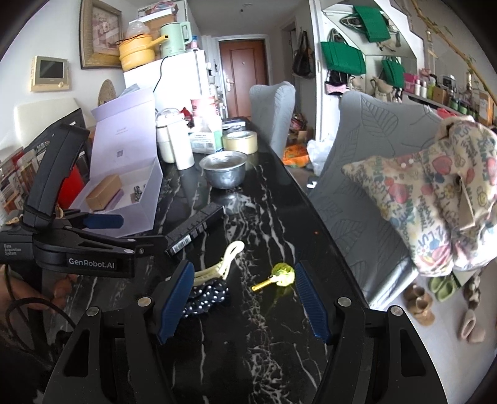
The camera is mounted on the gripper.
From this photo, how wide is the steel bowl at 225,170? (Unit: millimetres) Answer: 82 millimetres
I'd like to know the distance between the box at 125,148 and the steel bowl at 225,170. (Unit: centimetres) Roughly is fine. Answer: 33 centimetres
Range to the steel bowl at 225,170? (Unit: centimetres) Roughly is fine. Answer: 34 centimetres
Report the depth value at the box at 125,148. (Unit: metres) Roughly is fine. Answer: 0.44 metres
